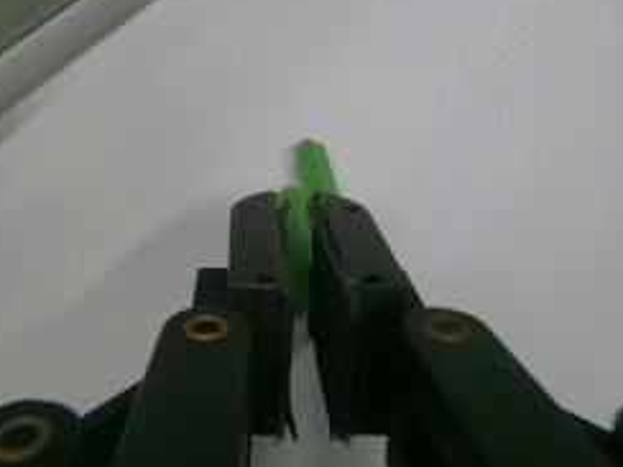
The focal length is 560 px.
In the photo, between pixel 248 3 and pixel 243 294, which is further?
pixel 248 3

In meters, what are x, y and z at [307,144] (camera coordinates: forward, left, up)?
(0.125, 0.001, 0.020)

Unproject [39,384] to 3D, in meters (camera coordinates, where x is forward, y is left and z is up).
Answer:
(0.098, 0.051, -0.028)

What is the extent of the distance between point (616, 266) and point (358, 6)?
8.6cm

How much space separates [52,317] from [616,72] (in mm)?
147

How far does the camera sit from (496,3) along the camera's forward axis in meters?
0.15

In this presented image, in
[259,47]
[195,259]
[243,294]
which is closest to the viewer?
[243,294]

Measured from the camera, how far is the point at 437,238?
0.12 metres

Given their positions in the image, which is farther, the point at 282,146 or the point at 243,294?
the point at 282,146

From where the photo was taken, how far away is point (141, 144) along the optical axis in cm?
11.9

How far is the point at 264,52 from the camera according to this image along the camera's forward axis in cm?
13.4

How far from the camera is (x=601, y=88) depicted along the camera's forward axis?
0.15 m

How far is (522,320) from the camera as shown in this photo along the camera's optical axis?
12.0cm

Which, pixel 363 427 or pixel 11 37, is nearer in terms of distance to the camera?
pixel 363 427

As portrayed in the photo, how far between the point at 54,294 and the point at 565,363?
0.10 metres

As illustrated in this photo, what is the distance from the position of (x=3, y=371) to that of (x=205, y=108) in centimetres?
7.0

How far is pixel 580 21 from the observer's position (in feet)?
0.51

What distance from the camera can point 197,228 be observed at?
0.377 feet

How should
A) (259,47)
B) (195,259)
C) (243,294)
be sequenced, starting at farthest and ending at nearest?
(259,47), (195,259), (243,294)

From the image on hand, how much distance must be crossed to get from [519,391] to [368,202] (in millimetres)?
68

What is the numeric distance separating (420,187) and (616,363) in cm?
5.2

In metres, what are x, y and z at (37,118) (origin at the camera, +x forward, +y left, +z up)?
(0.117, 0.062, 0.026)

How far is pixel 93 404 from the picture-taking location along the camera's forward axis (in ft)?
0.33
